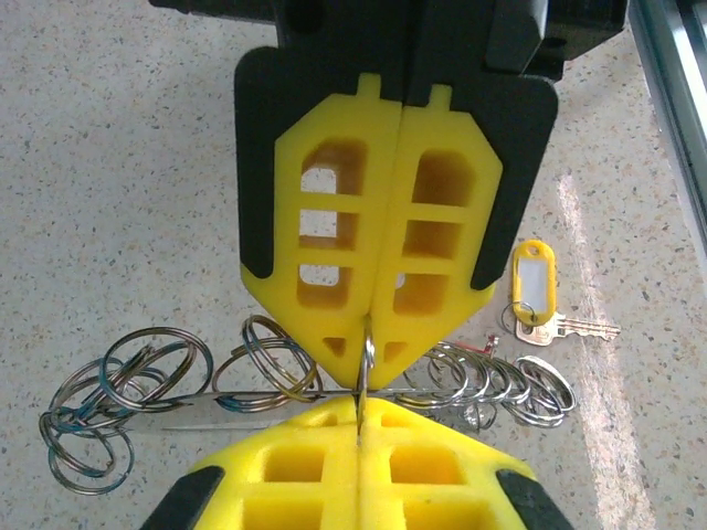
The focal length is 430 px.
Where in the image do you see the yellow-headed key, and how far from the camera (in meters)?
(534, 289), 0.235 meters

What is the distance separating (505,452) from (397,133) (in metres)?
0.200

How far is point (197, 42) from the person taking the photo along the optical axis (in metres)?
0.312

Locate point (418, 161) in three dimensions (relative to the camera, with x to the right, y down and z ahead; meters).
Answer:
(0.011, -0.017, 0.073)

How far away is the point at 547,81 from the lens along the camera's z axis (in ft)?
0.226

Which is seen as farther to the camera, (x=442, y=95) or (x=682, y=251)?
(x=682, y=251)

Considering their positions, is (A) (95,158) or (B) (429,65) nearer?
(B) (429,65)

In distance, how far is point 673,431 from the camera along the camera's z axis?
21.1 cm

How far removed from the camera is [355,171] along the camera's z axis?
0.077m

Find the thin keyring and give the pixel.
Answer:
(368, 360)

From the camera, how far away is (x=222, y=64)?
304 millimetres

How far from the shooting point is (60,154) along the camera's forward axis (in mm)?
299

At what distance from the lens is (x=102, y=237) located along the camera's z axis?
0.277m

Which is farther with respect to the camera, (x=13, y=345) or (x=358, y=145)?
(x=13, y=345)

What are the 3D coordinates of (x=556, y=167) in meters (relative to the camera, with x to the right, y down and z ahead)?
(0.121, -0.058, 0.255)

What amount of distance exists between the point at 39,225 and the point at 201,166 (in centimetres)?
11.7

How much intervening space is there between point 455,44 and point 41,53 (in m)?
0.387

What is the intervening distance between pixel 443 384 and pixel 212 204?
0.582 feet

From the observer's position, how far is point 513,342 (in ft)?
0.758
